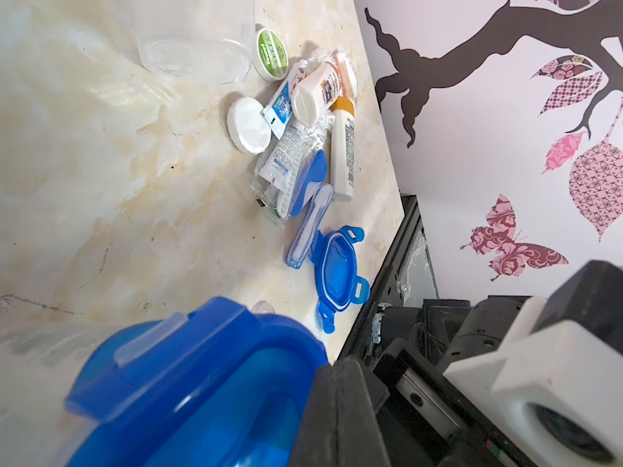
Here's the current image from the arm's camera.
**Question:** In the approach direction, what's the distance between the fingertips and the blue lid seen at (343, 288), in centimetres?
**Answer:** Around 25.9 centimetres.

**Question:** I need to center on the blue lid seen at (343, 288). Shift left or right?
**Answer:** Right.

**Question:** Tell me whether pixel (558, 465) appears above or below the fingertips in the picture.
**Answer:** Below.

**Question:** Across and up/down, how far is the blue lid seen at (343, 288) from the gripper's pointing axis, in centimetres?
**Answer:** 1.4 centimetres to the right / 19.7 centimetres down.

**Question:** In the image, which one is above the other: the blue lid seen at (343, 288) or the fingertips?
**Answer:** The blue lid seen at (343, 288).

